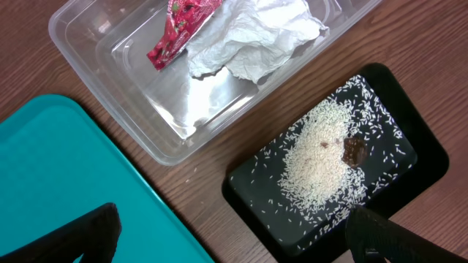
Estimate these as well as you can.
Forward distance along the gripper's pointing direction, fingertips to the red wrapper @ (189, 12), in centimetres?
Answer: 24.6
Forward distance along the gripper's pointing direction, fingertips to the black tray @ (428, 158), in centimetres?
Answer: 22.6
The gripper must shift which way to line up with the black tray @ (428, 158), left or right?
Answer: right
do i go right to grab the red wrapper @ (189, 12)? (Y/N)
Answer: N.
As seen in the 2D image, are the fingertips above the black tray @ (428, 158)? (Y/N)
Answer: N.
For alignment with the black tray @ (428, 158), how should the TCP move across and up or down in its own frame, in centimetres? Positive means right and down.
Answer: 28.6, 10.9
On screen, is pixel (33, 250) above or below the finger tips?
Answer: Below.
